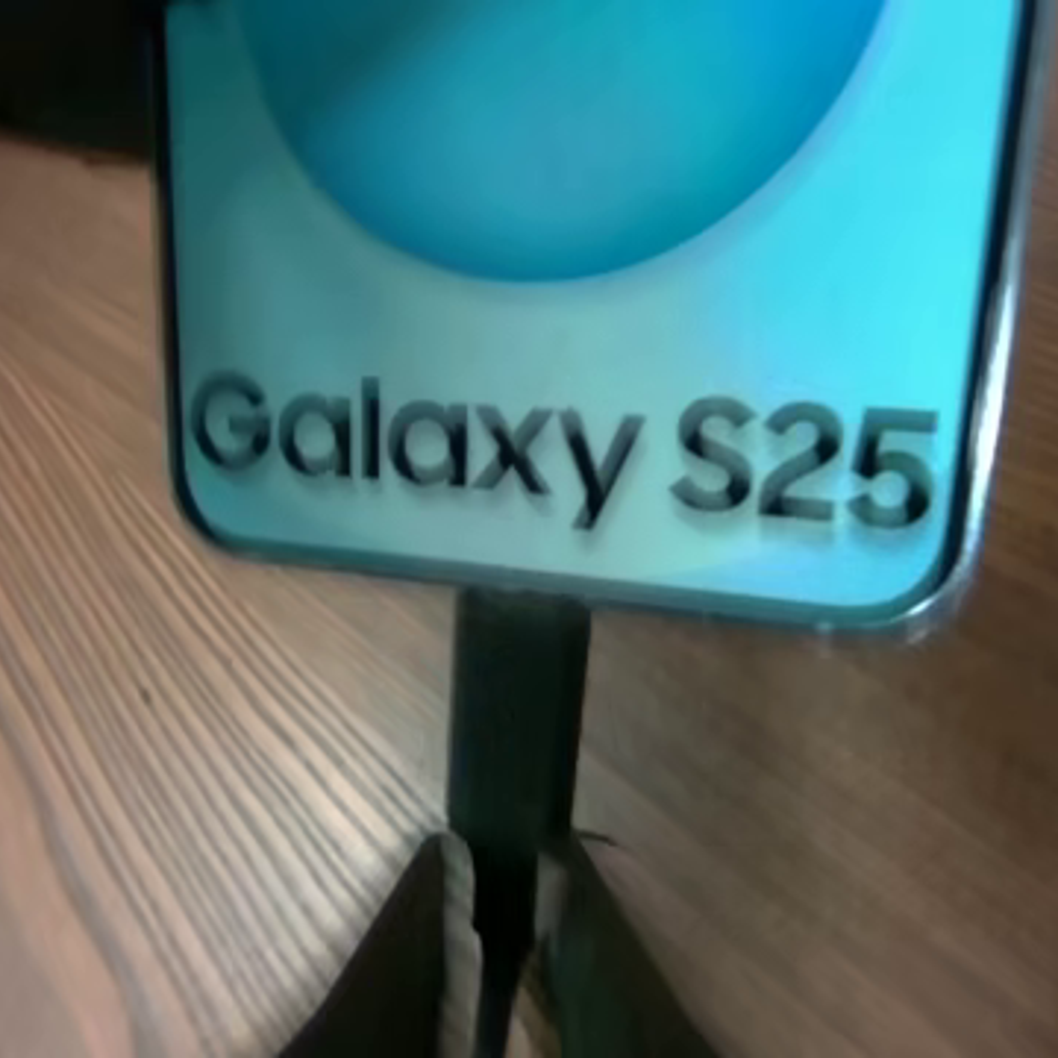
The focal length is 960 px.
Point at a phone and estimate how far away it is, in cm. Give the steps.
Location: (595, 239)
Edges: (166, 314), (1012, 314)
Apparent size = 1012 - 166 = 846 px
Real size ≈ 7.0 cm
Depth = focal length * real size / apparent size = 960 * 7.0 / 846 = 7.9 cm
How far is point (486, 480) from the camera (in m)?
0.08
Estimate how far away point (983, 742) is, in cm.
17.5
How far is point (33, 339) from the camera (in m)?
0.39
